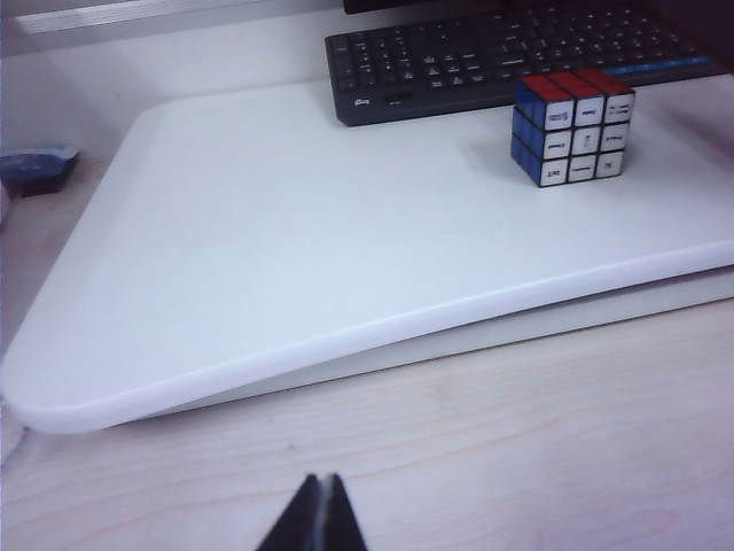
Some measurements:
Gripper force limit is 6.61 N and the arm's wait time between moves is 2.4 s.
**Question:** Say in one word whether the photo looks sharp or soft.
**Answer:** Soft

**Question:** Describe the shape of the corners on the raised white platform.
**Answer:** Rounded

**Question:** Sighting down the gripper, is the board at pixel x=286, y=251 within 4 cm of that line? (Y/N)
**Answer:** N

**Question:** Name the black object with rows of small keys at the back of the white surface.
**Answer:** A computer keyboard

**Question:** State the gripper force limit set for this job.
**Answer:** The gripper force limit is 6.61 N.

